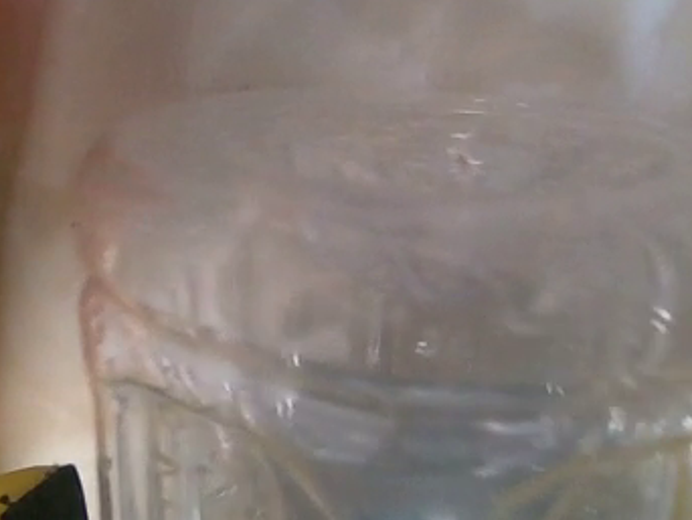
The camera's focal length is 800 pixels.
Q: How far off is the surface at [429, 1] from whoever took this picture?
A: 10.1 cm
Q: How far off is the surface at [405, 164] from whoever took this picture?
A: 10.7 cm
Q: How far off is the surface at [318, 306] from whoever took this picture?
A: 11.1 cm
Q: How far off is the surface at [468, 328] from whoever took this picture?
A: 10.7 cm
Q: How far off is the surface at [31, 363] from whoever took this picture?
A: 13.7 cm
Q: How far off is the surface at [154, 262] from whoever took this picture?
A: 11.9 cm
